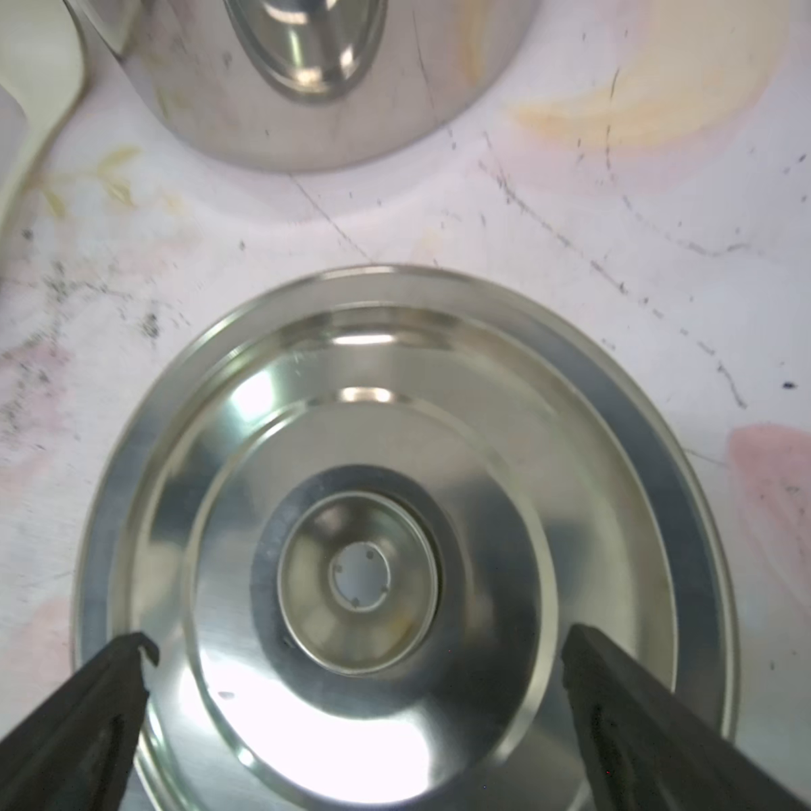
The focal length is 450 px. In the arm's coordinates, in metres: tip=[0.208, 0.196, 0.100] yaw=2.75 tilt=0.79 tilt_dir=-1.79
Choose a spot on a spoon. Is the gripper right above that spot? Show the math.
Spoon: pixel (26, 40)
Going straight down, the gripper lands at: (386, 613)
Gap right in the picture ≈ -0.227 m
Gap up in the picture ≈ 0.309 m
Picture right, in the arm's axes = (cos(yaw), sin(yaw)) = (cos(2.75), sin(2.75)) = (-0.924, 0.382)
Picture up, in the arm's axes = (-sin(yaw), cos(yaw)) = (-0.382, -0.924)
Move = gap right · picture right + gap up · picture up = -0.227 · (-0.924, 0.382) + 0.309 · (-0.382, -0.924) = (0.092, -0.372) m
Target = tip + move = (0.208, 0.196) + (0.092, -0.372) = (0.300, -0.176) m
Distance to move = √(0.092² + (-0.372)²) = 0.383 m
Lined up (within 0.02 m)? 0.383 ≥ 0.02, so no
